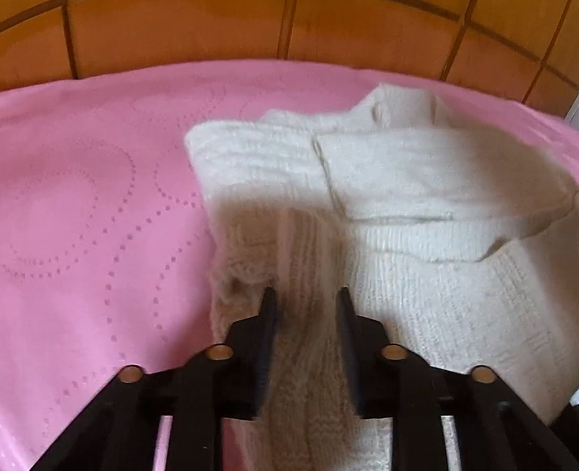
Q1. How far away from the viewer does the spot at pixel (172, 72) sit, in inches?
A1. ~14.7 inches

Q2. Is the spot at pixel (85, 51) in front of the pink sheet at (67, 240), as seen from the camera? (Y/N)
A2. N

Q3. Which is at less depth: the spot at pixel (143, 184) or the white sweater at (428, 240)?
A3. the white sweater at (428, 240)

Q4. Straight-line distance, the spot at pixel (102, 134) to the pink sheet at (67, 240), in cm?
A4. ~13.4 centimetres

